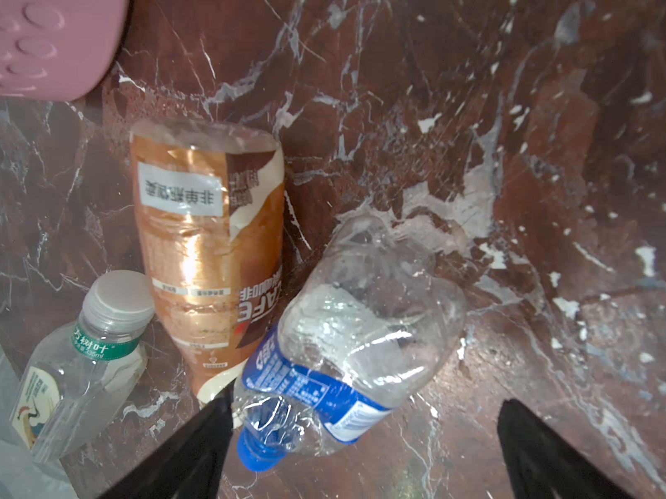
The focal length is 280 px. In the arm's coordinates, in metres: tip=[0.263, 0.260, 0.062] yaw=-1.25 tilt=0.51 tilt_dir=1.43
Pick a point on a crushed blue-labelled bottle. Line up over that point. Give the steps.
Crushed blue-labelled bottle: at (347, 346)
Spot straight below the gripper: (369, 394)
Offset right in the image: about -0.006 m
Offset up in the image: about 0.021 m
Image right, in the arm's axes = (cos(yaw), sin(yaw)) = (cos(-1.25), sin(-1.25)) = (0.315, -0.949)
Image up, in the arm's axes = (-sin(yaw), cos(yaw)) = (0.949, 0.315)
Move = offset right * image right + offset up * image up = -0.006 * (0.315, -0.949) + 0.021 * (0.949, 0.315) = (0.018, 0.012) m
Goal = tip + move = (0.263, 0.260) + (0.018, 0.012) = (0.281, 0.272) m
Distance to move = sqrt(0.018^2 + 0.012^2) = 0.022 m
Already lined up (within 0.02 m)? 0.022 >= 0.02, so no
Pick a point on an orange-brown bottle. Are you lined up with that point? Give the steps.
Orange-brown bottle: at (210, 258)
Spot straight below the gripper: (369, 394)
Offset right in the image: about -0.059 m
Offset up in the image: about 0.044 m
Image right, in the arm's axes = (cos(yaw), sin(yaw)) = (cos(-1.25), sin(-1.25)) = (0.315, -0.949)
Image up, in the arm's axes = (-sin(yaw), cos(yaw)) = (0.949, 0.315)
Move = offset right * image right + offset up * image up = -0.059 * (0.315, -0.949) + 0.044 * (0.949, 0.315) = (0.023, 0.070) m
Goal = tip + move = (0.263, 0.260) + (0.023, 0.070) = (0.286, 0.330) m
Distance to move = sqrt(0.023^2 + 0.070^2) = 0.074 m
Lined up (within 0.02 m)? 0.074 >= 0.02, so no
